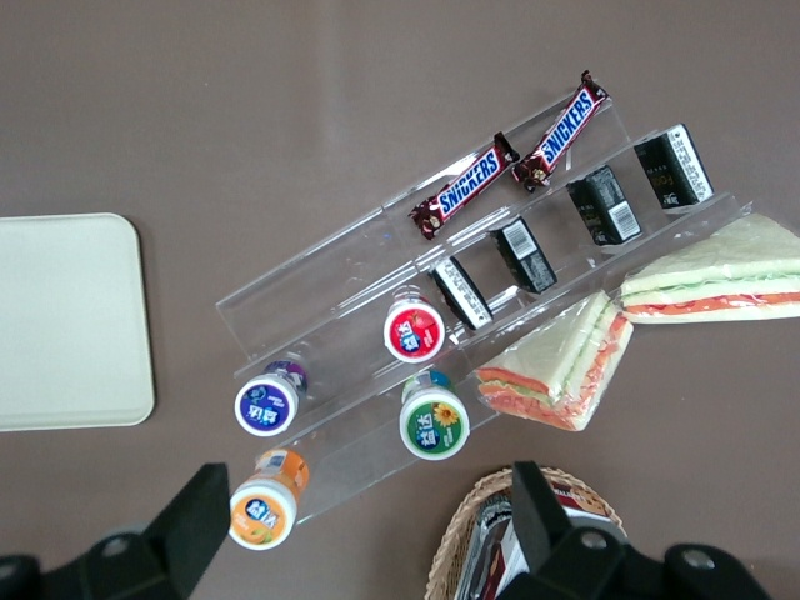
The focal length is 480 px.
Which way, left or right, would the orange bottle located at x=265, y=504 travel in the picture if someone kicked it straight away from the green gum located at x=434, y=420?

left

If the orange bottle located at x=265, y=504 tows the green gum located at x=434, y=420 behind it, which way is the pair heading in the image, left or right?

left

